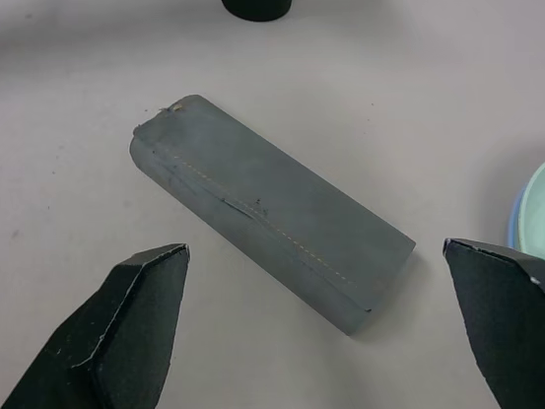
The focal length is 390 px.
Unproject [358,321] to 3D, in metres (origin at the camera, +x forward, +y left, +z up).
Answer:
(0.135, -0.030, -0.041)

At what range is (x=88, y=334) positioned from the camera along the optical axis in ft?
0.198

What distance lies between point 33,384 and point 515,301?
0.269 ft

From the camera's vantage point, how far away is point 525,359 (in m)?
0.069

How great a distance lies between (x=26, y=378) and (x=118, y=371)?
1.3 centimetres

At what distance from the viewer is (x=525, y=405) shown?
0.226ft

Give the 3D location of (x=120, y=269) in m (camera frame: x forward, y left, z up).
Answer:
(0.075, 0.029, -0.013)

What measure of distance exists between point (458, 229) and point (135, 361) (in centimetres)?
16.1

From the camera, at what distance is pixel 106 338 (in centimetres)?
6.0

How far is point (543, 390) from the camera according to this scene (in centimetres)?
6.5

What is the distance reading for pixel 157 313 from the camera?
7.7 centimetres

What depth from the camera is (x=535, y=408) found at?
66mm

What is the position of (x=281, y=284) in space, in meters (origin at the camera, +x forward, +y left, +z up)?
(0.160, -0.004, -0.033)

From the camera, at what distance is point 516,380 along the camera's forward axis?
7.1cm

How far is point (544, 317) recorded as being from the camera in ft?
0.212

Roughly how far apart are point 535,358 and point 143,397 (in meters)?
0.070
